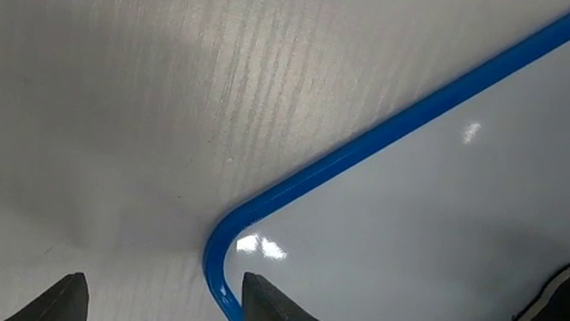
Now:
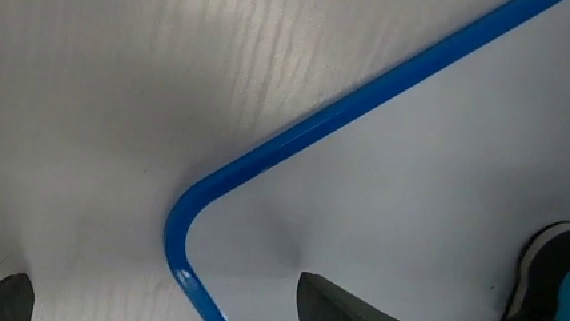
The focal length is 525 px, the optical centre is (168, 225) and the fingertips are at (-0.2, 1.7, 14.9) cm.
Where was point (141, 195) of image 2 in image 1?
[184, 216]
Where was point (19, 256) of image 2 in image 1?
[62, 251]
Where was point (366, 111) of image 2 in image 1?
[376, 151]
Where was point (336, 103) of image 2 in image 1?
[349, 143]
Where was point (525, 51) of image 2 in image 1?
[526, 96]
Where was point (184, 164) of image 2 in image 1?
[222, 190]
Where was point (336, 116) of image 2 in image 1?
[349, 155]
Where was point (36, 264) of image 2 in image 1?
[84, 262]
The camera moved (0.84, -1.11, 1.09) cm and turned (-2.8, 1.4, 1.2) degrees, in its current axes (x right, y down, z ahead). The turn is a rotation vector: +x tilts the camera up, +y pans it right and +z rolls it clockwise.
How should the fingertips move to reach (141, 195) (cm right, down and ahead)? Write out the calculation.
Match in image 1: (184, 216)
Lens distortion: small
Without the rotation = (184, 216) rotated by (2.8, -1.4, -1.2) degrees = (171, 190)
Disparity in x = 171 - 141 = 30 px
Pixels from centre = 171 - 168 = 3 px
Depth = (focal length * move right - pixels from centre * move ahead) / disparity = (525 * 0.84 - 3 * 1.09) / 30 = (441 - 3.27) / 30 = 437.73 / 30 = 14.6 cm
Right of the camera = (x - centre x) * depth / focal length = (141 - 168) * 14.6 / 525 = -0.8 cm
Down from the camera = (y - centre y) * depth / focal length = (195 - 225) * 14.6 / 525 = -0.8 cm
From the fingertips = (right, down, depth) - fingertips = (-0.8, -0.8, 14.6) - (-0.2, 1.7, 14.9) = (-0.6, -2.5, -0.3) cm
Is that point where the fingertips would close? no
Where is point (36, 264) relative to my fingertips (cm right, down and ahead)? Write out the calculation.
Match in image 1: (84, 262)
Lens distortion: small
Without the rotation = (84, 262) rotated by (2.8, -1.4, -1.2) degrees = (72, 238)
Disparity in x = 72 - 36 = 36 px
Pixels from centre = 72 - 168 = -96 px
Depth = (focal length * move right - pixels from centre * move ahead) / disparity = (525 * 0.84 - (-96) * 1.09) / 36 = (441 - (-104.64)) / 36 = 545.64 / 36 = 15.2 cm
Right of the camera = (x - centre x) * depth / focal length = (36 - 168) * 15.2 / 525 = -3.8 cm
Down from the camera = (y - centre y) * depth / focal length = (264 - 225) * 15.2 / 525 = 1.1 cm
From the fingertips = (right, down, depth) - fingertips = (-3.8, 1.1, 15.2) - (-0.2, 1.7, 14.9) = (-3.6, -0.6, 0.3) cm
Is that point where the fingertips would close? maybe
